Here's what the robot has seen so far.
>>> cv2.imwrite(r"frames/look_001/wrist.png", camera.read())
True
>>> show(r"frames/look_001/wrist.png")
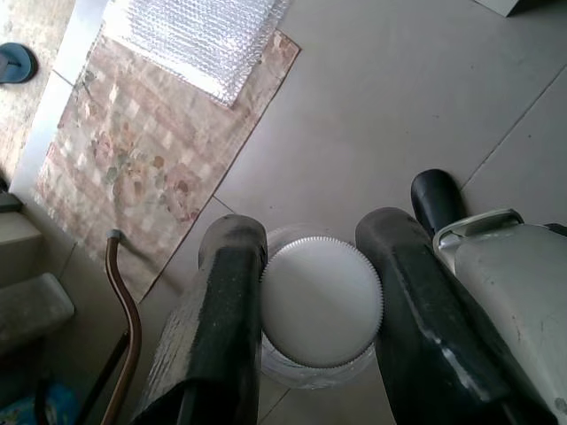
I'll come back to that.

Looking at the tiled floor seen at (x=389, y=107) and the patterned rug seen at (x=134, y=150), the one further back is the patterned rug.
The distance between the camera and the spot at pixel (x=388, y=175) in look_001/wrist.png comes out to 594 millimeters.
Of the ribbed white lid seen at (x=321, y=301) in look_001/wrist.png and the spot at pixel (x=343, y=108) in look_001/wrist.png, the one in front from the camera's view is the ribbed white lid seen at (x=321, y=301) in look_001/wrist.png.
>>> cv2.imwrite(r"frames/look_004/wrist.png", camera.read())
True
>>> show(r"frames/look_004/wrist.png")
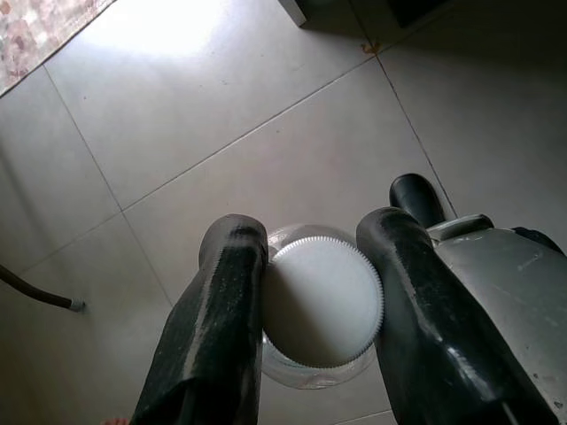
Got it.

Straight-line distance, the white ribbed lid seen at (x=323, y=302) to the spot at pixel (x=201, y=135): 649 millimeters.
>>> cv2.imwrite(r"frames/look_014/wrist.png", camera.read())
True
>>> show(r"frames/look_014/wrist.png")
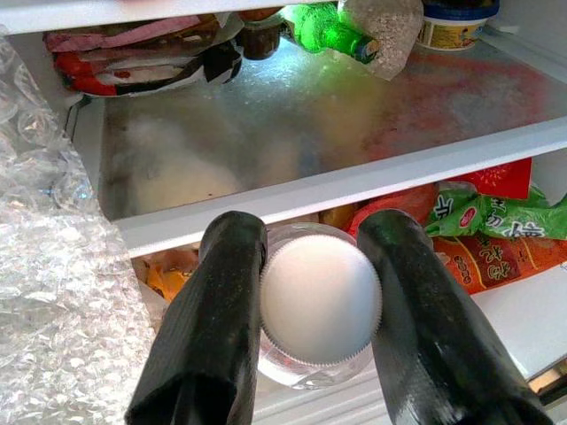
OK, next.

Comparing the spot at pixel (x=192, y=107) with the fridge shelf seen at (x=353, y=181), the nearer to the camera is the fridge shelf seen at (x=353, y=181).
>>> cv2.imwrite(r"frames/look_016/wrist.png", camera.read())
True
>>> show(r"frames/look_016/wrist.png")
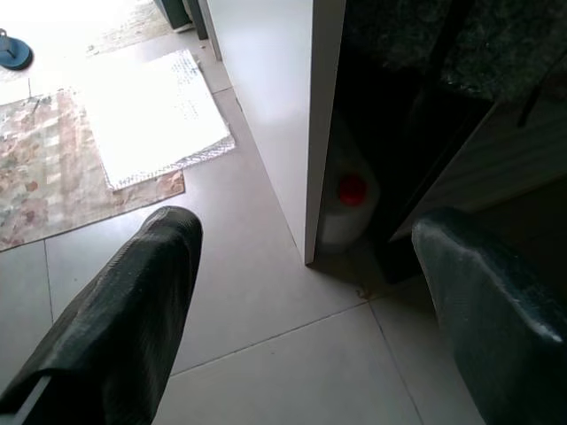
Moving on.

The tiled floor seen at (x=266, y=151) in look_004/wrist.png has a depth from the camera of 652 millimeters.
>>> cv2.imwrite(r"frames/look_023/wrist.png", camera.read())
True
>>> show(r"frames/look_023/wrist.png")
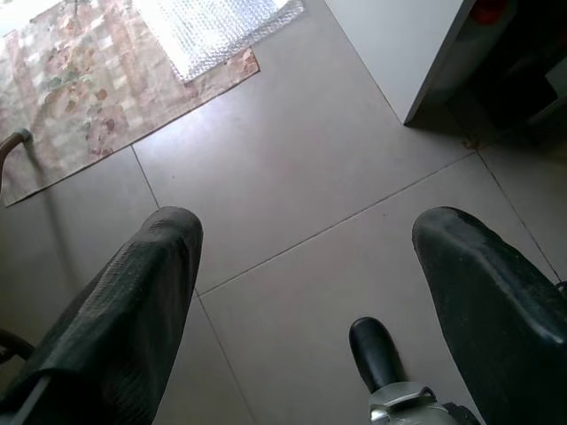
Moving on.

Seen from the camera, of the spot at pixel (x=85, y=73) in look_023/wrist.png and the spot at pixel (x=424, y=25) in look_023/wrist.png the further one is the spot at pixel (x=85, y=73) in look_023/wrist.png.
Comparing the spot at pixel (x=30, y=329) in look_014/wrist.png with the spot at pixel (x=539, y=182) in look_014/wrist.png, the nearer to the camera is the spot at pixel (x=30, y=329) in look_014/wrist.png.
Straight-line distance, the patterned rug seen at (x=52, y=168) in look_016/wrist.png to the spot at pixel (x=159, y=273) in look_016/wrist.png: 919 millimeters.
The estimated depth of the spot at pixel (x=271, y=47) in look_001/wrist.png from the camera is 615 millimeters.
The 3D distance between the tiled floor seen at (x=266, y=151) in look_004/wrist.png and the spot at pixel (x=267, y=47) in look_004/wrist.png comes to 181 millimeters.
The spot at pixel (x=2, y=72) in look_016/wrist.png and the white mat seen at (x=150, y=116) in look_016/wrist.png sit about 473 millimeters from each other.
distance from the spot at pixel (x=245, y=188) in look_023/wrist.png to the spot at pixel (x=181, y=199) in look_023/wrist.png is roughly 136 millimeters
